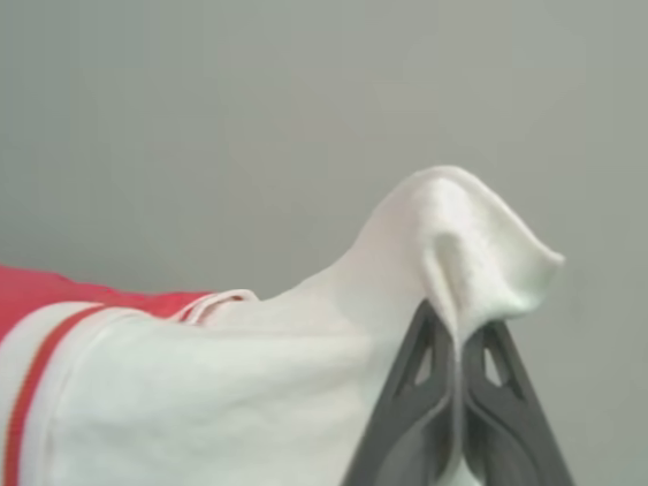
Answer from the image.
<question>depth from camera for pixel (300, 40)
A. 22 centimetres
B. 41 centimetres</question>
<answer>B. 41 centimetres</answer>
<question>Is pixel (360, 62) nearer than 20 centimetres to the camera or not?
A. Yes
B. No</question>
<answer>B. No</answer>
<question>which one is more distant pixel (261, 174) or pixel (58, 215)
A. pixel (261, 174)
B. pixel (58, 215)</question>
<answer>B. pixel (58, 215)</answer>
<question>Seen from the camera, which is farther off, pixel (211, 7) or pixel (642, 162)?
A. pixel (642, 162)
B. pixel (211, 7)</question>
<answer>B. pixel (211, 7)</answer>
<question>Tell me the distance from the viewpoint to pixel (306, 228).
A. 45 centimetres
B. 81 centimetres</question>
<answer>A. 45 centimetres</answer>
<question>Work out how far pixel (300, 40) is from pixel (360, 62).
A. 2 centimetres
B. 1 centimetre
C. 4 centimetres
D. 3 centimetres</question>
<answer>C. 4 centimetres</answer>
